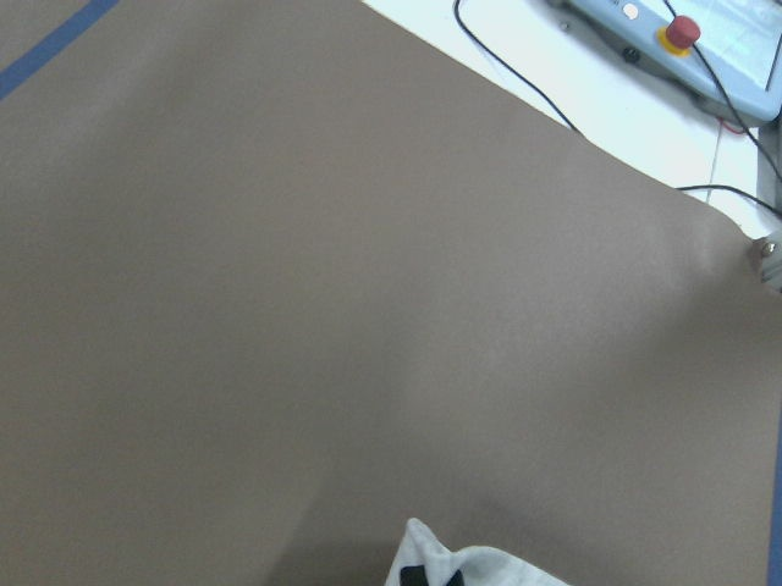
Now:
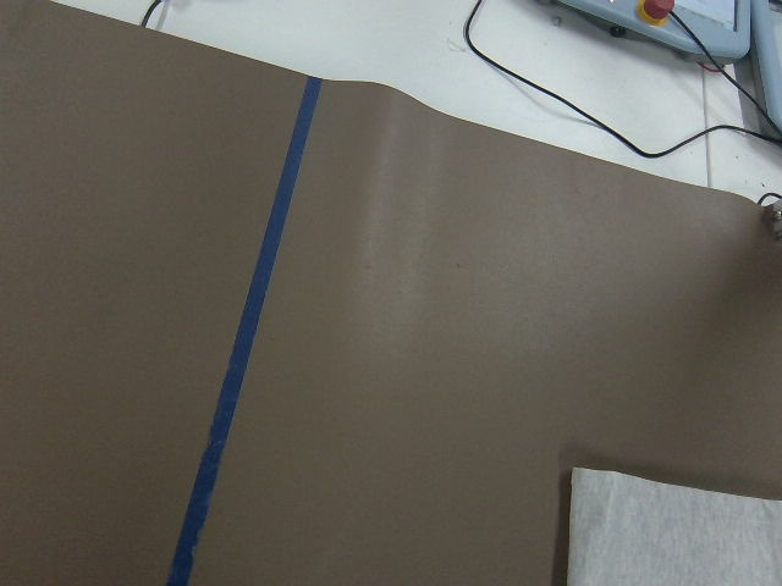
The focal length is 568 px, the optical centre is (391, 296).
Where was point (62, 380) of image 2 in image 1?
out of view
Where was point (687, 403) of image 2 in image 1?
[575, 445]
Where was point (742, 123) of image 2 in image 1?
[755, 193]
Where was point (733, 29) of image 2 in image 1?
[765, 89]
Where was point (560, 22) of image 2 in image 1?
[568, 29]
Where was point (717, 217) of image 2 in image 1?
[687, 230]
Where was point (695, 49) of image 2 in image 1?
[715, 94]
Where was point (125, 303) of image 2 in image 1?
out of view
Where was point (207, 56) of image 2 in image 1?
out of view
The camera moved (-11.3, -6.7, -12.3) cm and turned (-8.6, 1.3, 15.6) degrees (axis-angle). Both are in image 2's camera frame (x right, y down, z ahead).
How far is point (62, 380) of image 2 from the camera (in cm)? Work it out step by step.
Same point in image 1: out of view, so can't triangulate
Depth ≈ 30.0 cm
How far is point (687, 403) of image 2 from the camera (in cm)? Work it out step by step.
Same point in image 1: (575, 445)
Lens distortion: small
Without the rotation = (575, 445) rotated by (8.6, -1.3, -15.6) degrees = (578, 306)
Shift in x = 578 - 687 = -109 px
Pixels from centre = 578 - 391 = 187 px
Depth = (focal length · move right - pixels from centre · move ahead) / shift = (568 · (-11.3) - 187 · (-12.3)) / (-109) = (-6418.4 - (-2300.1)) / (-109) = -4118.3 / (-109) = 37.8 cm
